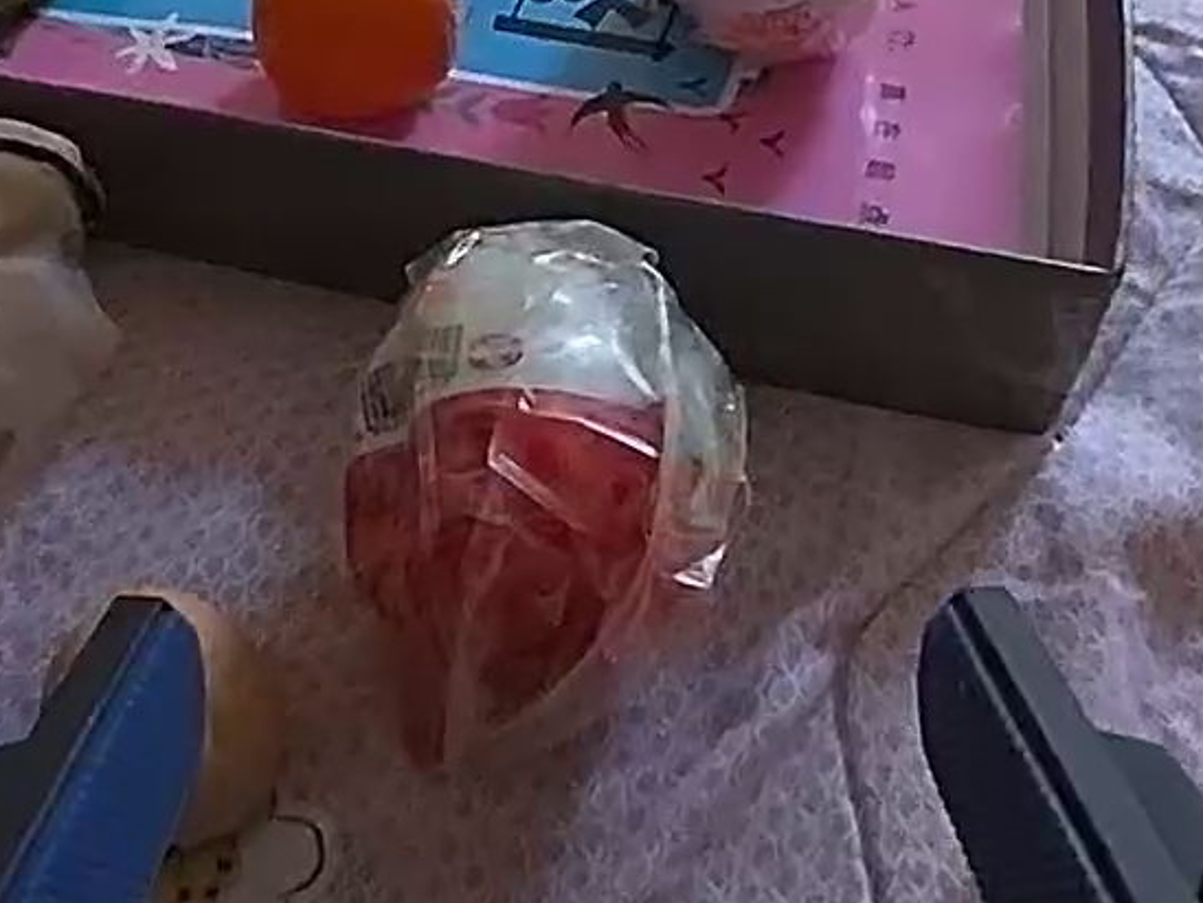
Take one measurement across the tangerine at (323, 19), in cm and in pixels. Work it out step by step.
Real span ≈ 4.0 cm
Opposite edges: (251, 19), (457, 19)
Span in the image = 457 - 251 = 206 px
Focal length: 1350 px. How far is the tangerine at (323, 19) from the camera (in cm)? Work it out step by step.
Depth = focal length × real span / span in the image = 1350 × 4.0 / 206 = 26.2 cm
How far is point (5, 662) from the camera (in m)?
0.19
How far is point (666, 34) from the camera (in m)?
0.28
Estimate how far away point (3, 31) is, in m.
0.29
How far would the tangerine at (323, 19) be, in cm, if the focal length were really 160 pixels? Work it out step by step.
Depth = focal length × real span / span in the image = 160 × 4.0 / 206 = 3.1 cm
